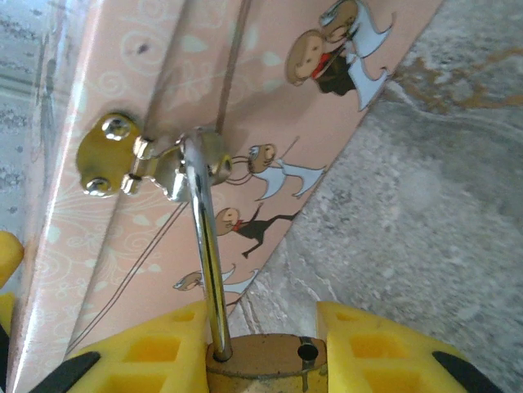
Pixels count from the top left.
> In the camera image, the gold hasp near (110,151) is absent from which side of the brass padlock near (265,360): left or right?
right
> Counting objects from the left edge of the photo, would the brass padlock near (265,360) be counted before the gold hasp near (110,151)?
no
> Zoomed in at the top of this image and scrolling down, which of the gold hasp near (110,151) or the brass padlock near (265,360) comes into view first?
the gold hasp
